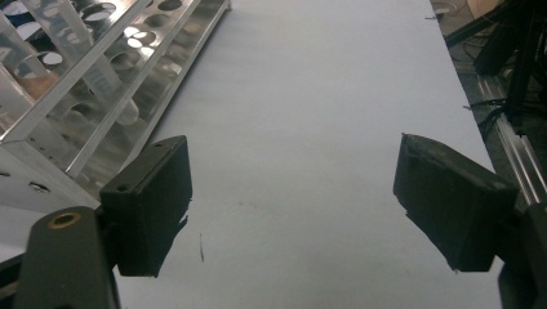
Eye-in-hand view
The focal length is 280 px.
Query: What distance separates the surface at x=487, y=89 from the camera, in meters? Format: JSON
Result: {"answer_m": 1.218}
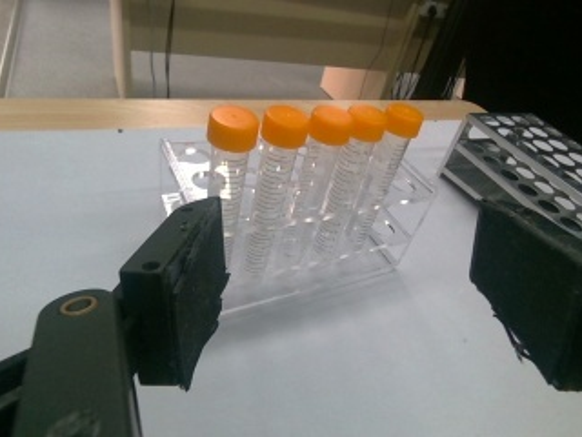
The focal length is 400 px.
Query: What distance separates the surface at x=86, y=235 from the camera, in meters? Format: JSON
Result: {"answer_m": 0.258}
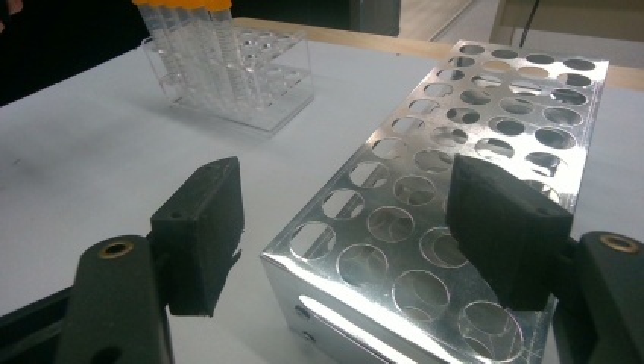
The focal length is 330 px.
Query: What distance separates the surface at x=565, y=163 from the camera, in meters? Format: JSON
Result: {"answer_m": 0.156}
